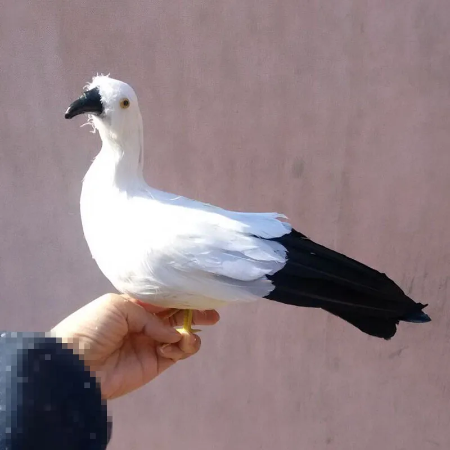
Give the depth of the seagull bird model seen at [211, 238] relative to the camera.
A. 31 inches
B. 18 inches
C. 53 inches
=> B
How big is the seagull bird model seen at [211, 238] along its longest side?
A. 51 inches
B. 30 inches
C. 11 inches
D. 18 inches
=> C
